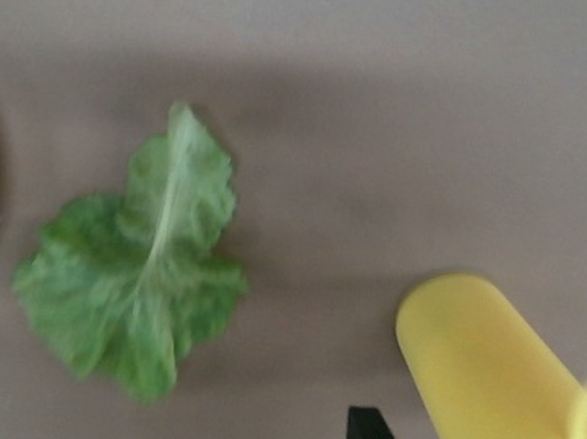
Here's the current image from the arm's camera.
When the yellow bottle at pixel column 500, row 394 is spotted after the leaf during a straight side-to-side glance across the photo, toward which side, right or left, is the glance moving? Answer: right
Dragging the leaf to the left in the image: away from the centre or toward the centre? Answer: away from the centre
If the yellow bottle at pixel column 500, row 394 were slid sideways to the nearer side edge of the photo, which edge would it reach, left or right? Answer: right
